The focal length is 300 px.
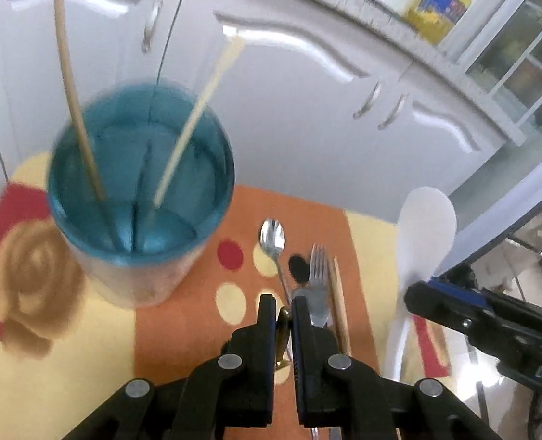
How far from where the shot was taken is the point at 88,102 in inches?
20.00

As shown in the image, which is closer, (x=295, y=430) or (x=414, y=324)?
(x=295, y=430)

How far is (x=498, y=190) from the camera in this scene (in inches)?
28.05

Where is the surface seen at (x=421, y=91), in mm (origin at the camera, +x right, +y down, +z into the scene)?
(324, -287, 544)

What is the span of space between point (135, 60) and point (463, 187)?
39.54 inches

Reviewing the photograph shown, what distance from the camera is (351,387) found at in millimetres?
66

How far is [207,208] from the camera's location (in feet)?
0.617

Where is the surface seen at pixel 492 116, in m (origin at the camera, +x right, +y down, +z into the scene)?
(0.550, -0.269, 0.557)

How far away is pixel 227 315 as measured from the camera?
0.869 ft

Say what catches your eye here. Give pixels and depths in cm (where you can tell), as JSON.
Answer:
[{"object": "white spoon", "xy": [427, 228], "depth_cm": 15.9}, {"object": "teal-lined floral utensil cup", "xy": [140, 189], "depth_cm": 20.0}, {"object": "long steel spoon", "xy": [273, 233], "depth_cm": 32.7}, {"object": "thin gold fork", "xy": [283, 333]}]

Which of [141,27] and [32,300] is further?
[141,27]

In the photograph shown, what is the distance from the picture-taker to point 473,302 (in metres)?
0.136

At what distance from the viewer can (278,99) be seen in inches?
22.24

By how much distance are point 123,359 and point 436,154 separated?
811mm

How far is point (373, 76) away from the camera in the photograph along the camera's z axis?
521mm

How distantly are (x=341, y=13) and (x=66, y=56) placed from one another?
1.511ft

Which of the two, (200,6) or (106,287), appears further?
(200,6)

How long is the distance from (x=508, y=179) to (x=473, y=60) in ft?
1.658
